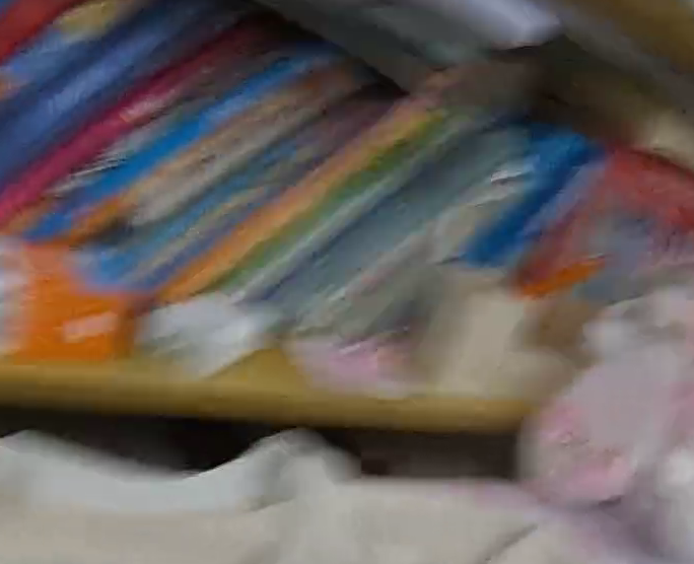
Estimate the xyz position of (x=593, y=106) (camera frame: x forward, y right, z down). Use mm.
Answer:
(556, 188, -140)

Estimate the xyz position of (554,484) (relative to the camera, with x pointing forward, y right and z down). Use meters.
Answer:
(0.474, 0.138, 0.128)

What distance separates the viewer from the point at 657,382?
1.546 feet

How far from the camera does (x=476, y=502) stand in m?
0.46

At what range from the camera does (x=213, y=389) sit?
15.48 inches

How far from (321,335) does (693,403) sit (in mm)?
250

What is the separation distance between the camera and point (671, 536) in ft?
1.50

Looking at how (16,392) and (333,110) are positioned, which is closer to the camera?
(16,392)

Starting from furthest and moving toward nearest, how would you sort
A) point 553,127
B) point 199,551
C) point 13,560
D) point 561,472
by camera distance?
point 553,127, point 561,472, point 199,551, point 13,560

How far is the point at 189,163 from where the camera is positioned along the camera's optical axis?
40.3 centimetres

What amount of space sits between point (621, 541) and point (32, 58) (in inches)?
18.15

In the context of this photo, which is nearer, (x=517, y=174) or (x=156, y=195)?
(x=156, y=195)

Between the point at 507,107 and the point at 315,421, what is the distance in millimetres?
281

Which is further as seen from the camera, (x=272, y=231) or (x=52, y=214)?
(x=272, y=231)

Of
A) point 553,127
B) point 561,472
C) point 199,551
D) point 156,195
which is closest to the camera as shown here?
point 199,551

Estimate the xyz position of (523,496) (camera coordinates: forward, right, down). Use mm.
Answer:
(489, 120, 140)

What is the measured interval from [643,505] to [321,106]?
0.33m

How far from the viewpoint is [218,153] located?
1.349 feet

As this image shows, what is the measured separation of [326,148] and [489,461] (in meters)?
0.23

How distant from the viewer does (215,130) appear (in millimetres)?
398

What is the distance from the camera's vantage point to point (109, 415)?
384mm

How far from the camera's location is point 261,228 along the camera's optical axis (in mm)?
438

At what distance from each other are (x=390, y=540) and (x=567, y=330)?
0.780 ft
